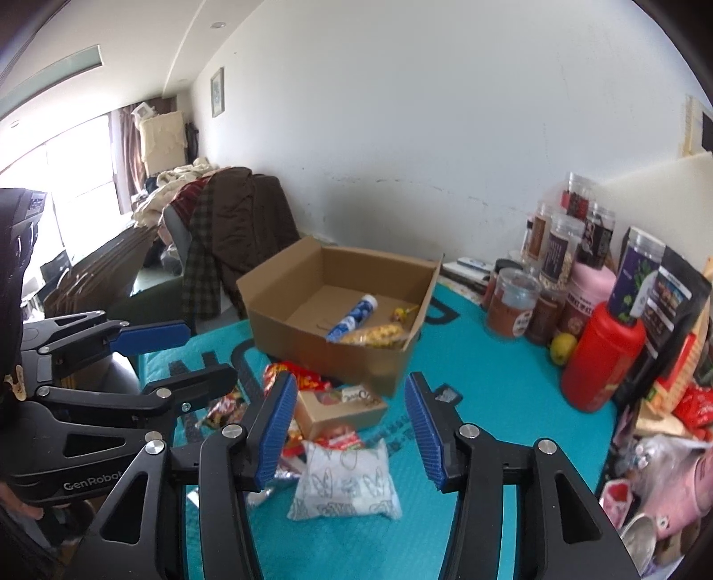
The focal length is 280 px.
Estimate the distance that separates the point at (292,85) and the white pouch at (348,482). Measure in mm. Digits only.
Answer: 1275
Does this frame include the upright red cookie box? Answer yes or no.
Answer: no
Does the photo show an open cardboard box? Answer yes or no.
Answer: yes
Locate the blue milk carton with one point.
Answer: not in the image
Need depth of the blue-and-white tube from the camera. Measure in mm. Digits only.
Answer: 446
570 mm: is the small brown carton farther than that from the camera? Answer yes or no.
Answer: no
Work out how far the point at (451,479) is from the camera's viewpoint. Measure in mm. Digits only.
Answer: 63
